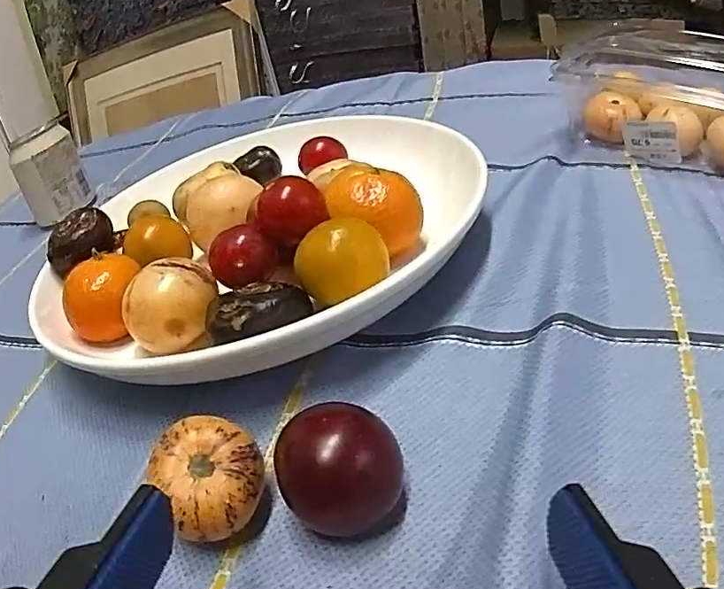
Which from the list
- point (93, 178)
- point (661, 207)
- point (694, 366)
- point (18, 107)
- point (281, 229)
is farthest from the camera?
point (18, 107)

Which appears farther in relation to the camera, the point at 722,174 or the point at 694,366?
the point at 722,174

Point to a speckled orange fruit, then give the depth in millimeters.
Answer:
(204, 477), 153 millimeters

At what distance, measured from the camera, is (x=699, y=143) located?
0.301 meters

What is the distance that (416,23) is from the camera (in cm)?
121.2

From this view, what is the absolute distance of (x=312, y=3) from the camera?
4.024ft

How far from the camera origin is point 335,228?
0.217 metres

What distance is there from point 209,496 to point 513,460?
0.097m

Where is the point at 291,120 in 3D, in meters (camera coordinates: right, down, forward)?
(-0.068, -0.172, 0.515)

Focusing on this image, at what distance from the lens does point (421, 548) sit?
149 mm

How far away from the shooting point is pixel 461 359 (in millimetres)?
209

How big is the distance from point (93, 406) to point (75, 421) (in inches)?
0.46

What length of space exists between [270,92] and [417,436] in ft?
4.404

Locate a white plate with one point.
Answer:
[454, 182]

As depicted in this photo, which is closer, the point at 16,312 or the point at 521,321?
the point at 521,321

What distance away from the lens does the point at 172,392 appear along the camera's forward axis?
0.229 m

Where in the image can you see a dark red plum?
[338, 468]

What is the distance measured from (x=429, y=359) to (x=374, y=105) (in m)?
0.352

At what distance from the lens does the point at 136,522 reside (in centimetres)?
9.3

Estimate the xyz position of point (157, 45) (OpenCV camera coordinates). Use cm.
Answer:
(-54.4, -68.5, 129.2)

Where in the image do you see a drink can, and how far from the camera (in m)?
[46,180], 0.426 m
